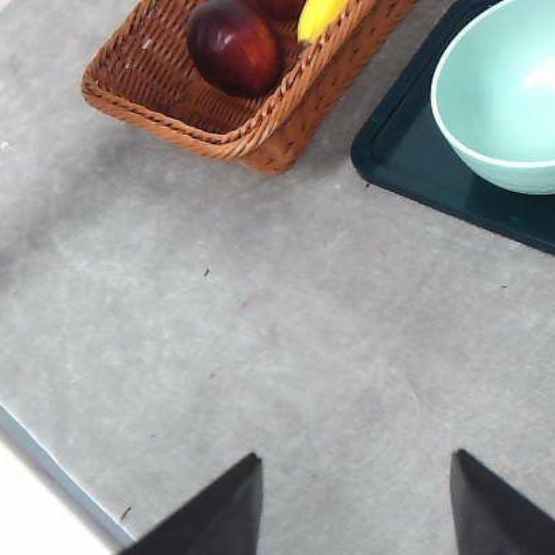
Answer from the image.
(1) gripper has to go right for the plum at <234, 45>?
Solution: no
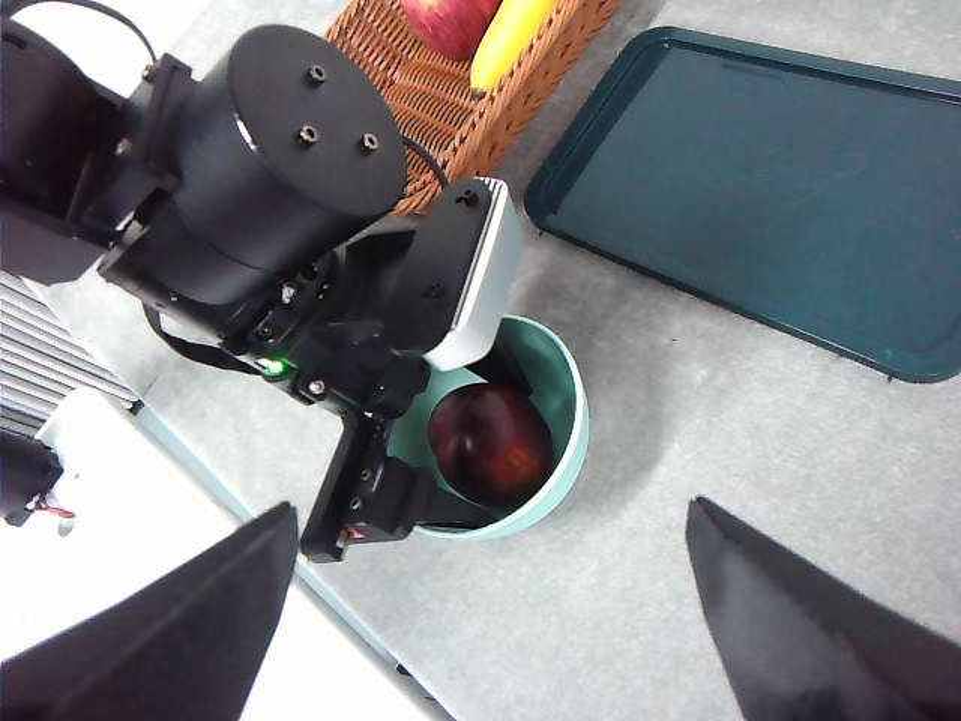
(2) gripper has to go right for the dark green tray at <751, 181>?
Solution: yes
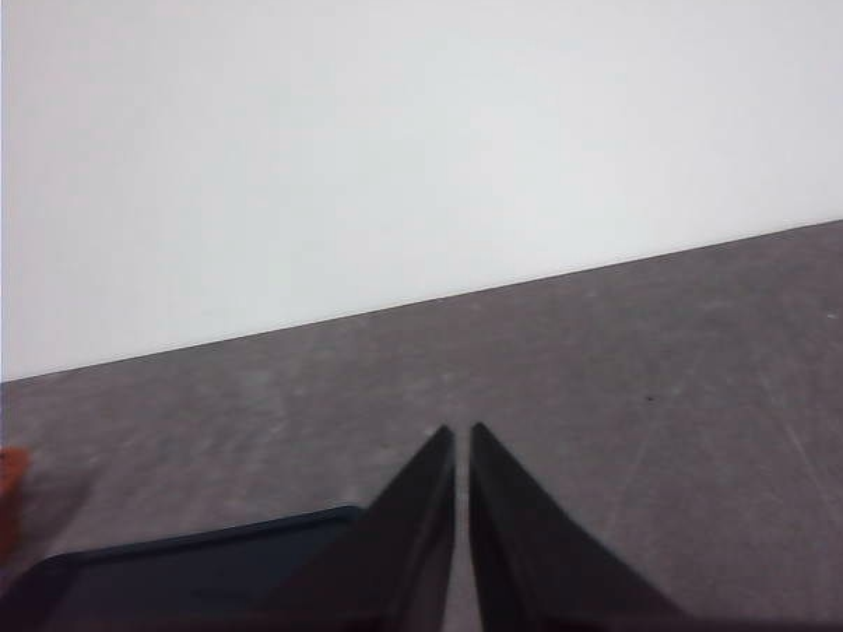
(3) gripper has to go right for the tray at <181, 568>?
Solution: no
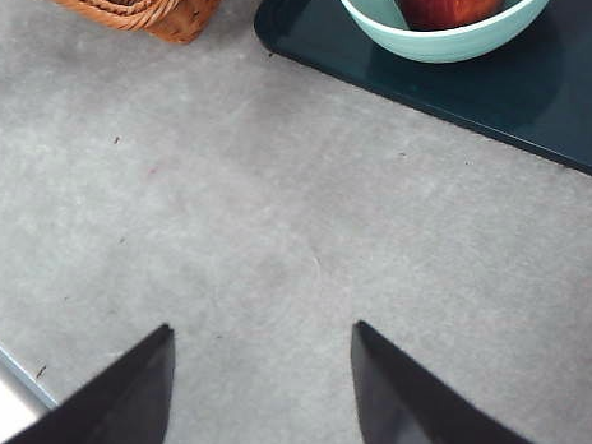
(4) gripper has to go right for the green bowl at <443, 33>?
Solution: yes
